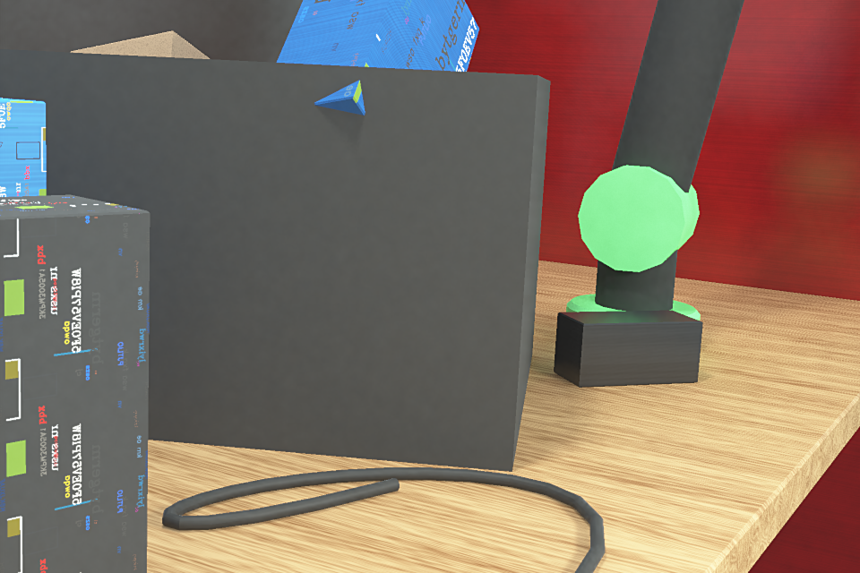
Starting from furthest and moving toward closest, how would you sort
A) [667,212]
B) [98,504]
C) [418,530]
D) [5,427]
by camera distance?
[667,212] > [418,530] > [98,504] > [5,427]

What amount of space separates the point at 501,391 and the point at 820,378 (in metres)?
0.379

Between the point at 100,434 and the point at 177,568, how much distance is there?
0.092 meters

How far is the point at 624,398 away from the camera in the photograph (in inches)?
32.28

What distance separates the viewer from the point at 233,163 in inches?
25.26

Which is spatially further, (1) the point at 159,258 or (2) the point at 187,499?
(1) the point at 159,258

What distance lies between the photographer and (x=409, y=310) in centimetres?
64.3

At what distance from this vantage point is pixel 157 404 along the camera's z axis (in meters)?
0.671

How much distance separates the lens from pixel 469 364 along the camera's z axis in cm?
64.3

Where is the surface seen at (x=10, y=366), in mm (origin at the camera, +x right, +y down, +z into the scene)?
(-148, 28, 409)

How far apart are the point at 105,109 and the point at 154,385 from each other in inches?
6.27

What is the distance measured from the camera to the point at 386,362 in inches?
25.56

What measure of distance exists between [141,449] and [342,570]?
4.37 inches

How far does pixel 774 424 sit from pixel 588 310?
22.7 cm

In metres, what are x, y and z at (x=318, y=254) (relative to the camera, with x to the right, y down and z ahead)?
(-0.062, -0.018, 0.644)

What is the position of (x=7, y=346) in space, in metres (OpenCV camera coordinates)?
(-0.149, 0.021, 0.407)

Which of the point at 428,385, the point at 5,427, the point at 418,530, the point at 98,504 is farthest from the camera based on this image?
the point at 428,385

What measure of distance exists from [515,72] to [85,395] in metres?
1.099

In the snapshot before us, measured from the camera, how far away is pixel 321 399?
0.658 meters

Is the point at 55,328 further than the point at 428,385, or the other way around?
the point at 428,385

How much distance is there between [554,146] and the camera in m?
1.445

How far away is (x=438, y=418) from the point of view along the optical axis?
0.651m
